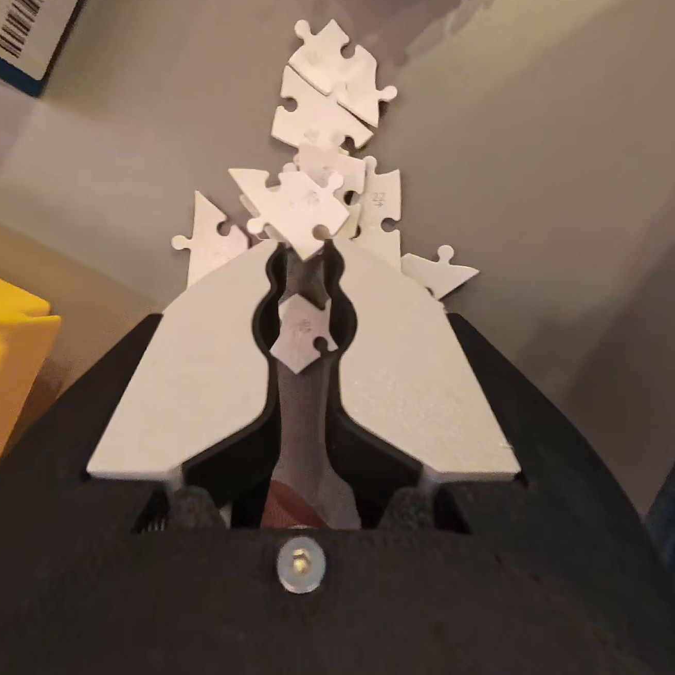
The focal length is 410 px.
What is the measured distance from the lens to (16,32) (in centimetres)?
11.5

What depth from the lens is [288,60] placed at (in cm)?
14.1

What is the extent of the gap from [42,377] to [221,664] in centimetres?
15.6

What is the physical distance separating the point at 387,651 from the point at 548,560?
0.025 m

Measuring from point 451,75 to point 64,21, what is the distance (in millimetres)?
145

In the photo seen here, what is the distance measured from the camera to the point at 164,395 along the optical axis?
0.245 feet

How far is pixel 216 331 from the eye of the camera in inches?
3.45

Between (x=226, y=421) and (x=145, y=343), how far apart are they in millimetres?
28

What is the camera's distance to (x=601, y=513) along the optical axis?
0.065 metres

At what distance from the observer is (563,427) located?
0.075 metres

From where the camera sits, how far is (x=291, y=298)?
0.156 m

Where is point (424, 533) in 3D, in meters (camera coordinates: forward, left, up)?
(0.057, -0.010, -0.024)

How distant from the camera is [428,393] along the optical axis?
0.079 metres

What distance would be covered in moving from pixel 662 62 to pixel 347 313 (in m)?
0.160

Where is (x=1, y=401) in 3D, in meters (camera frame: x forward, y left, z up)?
(0.122, 0.103, -0.019)

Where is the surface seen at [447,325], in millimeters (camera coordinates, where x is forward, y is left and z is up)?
(93, -23, 4)

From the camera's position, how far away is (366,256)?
0.372 feet
